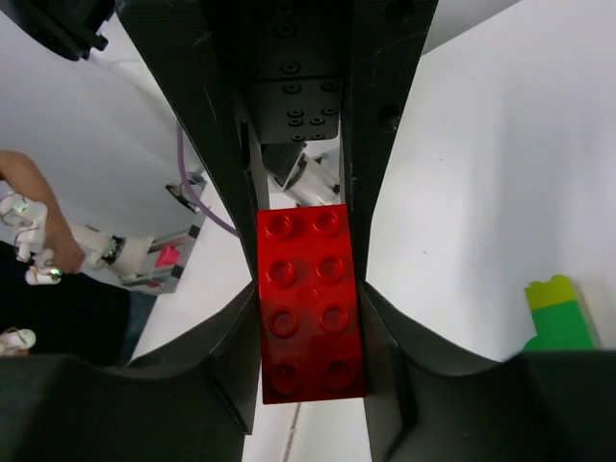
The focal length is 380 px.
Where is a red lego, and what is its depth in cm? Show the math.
Pixel: (311, 337)
Endpoints: (300, 208), (314, 399)
Size in pixels = sqrt((314 - 300)^2 + (399 - 208)^2) = 192 px
Real size: about 6.3 cm
Depth = focal length * real size / size in pixels = 380 * 6.3 / 192 = 12.5 cm
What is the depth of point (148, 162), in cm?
142.7
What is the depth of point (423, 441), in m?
0.062
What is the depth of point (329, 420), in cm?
40.4
